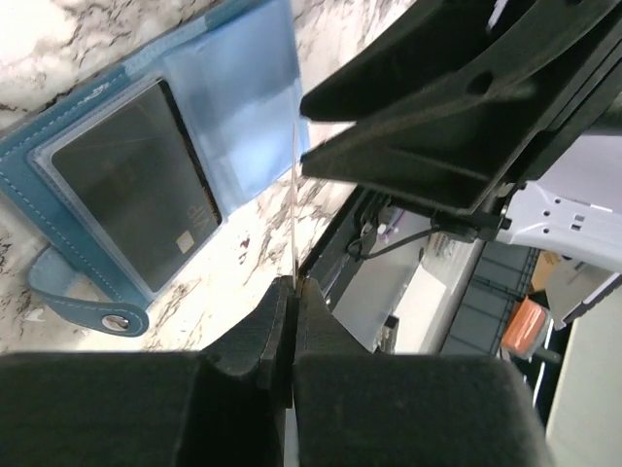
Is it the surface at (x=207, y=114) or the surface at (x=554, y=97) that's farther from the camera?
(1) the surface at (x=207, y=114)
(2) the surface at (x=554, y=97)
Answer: (1)
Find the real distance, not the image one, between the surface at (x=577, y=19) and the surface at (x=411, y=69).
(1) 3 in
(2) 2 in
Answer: (1)
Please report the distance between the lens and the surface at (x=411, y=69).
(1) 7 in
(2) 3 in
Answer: (1)
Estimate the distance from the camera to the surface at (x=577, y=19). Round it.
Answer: 4 in.
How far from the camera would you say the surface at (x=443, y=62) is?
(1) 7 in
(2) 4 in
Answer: (1)
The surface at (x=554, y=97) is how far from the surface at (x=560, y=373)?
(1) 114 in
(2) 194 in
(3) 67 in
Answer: (1)
